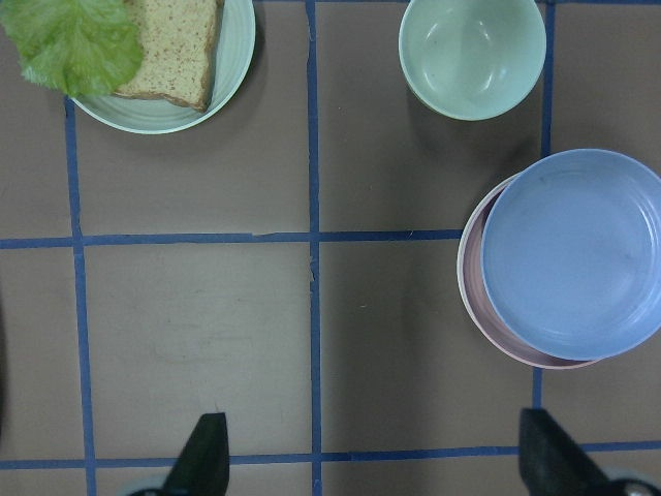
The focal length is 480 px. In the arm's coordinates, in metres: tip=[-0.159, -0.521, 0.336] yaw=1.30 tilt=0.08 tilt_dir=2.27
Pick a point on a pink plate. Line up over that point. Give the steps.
Pink plate: at (482, 314)
Going straight down, the gripper lands at: (332, 290)
Offset right in the image ≈ 0.154 m
Offset up in the image ≈ -0.028 m
Image right, in the arm's axes = (cos(yaw), sin(yaw)) = (cos(1.30), sin(1.30)) = (0.267, 0.964)
Image up, in the arm's axes = (-sin(yaw), cos(yaw)) = (-0.964, 0.267)
Move = offset right × image right + offset up × image up = 0.154 × (0.267, 0.964) + (-0.028) × (-0.964, 0.267) = (0.068, 0.141) m
Goal = tip + move = (-0.159, -0.521) + (0.068, 0.141) = (-0.091, -0.380) m
Distance to move = √(0.068² + 0.141²) = 0.157 m
Lined up to begin with (within 0.02 m)? 0.157 ≥ 0.02, so no
